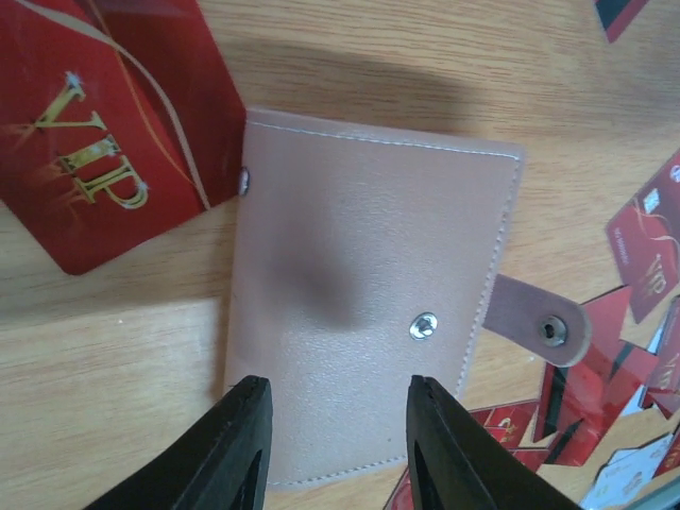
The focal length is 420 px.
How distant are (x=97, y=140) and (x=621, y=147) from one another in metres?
0.180

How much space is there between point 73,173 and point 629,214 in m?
0.207

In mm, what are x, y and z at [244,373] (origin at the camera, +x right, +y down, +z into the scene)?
(-23, 31, 106)

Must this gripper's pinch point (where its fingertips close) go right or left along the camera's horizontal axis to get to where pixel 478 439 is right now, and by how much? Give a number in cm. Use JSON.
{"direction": "right", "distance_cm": 2.2}

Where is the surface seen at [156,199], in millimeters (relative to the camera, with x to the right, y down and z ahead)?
(-42, -12, 96)

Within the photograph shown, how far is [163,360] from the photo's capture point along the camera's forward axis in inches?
4.45

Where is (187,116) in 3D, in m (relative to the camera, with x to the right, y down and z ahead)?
(-0.033, -0.030, 0.092)

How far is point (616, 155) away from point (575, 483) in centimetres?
22.9

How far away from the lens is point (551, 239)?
165 mm

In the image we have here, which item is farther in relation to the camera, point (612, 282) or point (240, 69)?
point (612, 282)

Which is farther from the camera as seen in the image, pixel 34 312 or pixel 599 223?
pixel 599 223

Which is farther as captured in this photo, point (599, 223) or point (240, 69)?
point (599, 223)

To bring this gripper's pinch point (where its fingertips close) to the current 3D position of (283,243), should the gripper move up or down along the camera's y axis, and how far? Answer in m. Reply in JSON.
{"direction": "up", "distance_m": 0.036}

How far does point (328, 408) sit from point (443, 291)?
45 millimetres

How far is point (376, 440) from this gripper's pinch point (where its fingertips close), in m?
0.042

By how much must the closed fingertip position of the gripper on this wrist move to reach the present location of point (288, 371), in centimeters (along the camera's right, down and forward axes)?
(-1.3, -0.3, 1.0)

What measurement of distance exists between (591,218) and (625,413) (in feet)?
0.561

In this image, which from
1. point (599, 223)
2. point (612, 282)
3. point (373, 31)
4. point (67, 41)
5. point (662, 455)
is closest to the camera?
point (67, 41)

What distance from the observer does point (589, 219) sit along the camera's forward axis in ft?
0.560

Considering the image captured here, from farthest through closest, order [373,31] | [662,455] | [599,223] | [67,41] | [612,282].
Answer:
[662,455] → [612,282] → [599,223] → [373,31] → [67,41]

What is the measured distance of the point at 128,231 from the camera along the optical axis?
9.6 cm

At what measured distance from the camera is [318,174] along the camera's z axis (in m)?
0.089

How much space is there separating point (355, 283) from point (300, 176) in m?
0.030

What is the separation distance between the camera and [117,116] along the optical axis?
8.6cm

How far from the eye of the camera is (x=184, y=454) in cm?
6.1

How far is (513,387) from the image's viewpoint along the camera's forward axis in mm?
196

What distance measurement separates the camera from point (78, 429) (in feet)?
0.361
